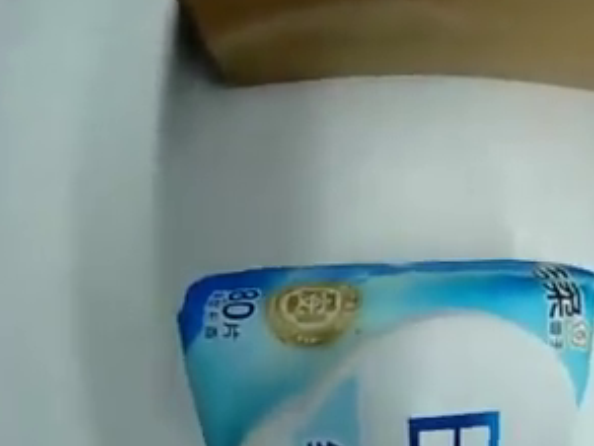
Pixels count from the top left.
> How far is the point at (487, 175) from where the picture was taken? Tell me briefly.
That's 0.141m.
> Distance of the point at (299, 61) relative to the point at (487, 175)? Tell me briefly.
0.076m or so.
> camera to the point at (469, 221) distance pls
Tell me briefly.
Maybe 0.139m.
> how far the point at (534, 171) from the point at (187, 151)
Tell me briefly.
Looks like 0.127m.
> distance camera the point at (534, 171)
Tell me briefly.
Approximately 0.139m.
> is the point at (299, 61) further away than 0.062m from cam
yes
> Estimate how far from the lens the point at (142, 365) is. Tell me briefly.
The depth is 0.147m.
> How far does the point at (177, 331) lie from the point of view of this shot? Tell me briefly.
Maybe 0.147m.
